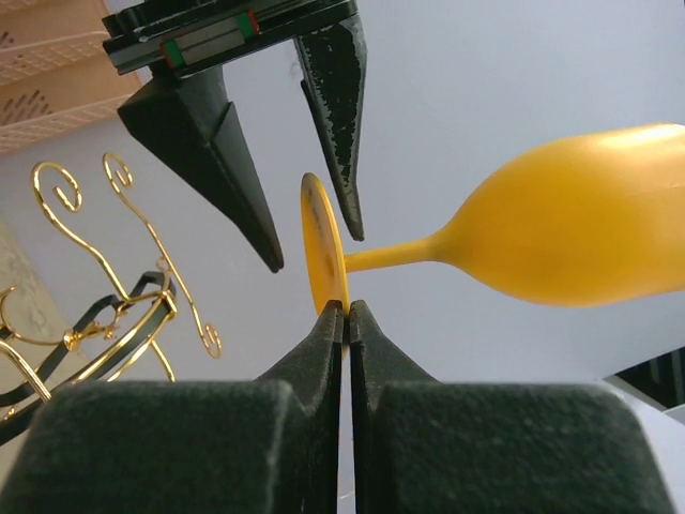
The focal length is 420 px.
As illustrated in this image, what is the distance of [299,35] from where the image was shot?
13.2cm

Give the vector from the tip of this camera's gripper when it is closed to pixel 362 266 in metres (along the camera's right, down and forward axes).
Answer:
(0.006, -0.014, 0.022)

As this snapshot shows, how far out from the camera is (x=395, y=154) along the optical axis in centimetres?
75.3

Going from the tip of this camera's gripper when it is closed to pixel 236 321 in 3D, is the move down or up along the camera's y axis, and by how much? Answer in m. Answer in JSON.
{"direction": "down", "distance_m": 0.091}

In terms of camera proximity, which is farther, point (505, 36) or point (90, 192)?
point (505, 36)

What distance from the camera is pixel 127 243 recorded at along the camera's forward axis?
689mm

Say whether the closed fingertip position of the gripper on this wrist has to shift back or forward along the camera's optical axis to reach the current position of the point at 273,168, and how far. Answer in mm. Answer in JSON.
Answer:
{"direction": "forward", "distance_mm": 563}

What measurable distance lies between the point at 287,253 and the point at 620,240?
24.80 inches

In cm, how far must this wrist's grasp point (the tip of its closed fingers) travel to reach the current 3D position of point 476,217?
6.9

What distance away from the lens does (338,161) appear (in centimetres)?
15.6

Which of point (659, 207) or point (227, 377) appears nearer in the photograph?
point (659, 207)

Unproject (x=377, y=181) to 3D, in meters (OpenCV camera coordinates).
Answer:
(0.050, -0.146, 0.757)

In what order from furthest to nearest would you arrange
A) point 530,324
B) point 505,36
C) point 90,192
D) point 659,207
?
point 530,324
point 505,36
point 90,192
point 659,207

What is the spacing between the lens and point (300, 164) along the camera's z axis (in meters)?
0.72

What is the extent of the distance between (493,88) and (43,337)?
2.800ft

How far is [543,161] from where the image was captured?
0.562 feet

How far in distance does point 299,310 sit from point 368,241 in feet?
0.59

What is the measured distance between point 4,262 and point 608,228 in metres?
0.75

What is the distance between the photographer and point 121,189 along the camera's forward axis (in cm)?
66.4

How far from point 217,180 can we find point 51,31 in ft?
2.14

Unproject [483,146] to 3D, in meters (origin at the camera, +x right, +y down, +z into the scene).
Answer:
(0.250, -0.218, 0.785)

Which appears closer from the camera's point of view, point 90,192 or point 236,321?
point 90,192

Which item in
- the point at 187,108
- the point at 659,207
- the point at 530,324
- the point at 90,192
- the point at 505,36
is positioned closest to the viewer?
the point at 187,108

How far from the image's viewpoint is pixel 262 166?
0.71 metres

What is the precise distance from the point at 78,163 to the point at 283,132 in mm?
322

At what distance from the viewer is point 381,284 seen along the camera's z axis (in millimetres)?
811

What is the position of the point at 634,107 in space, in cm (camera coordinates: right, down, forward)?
(57.2, -31.1, 83.4)
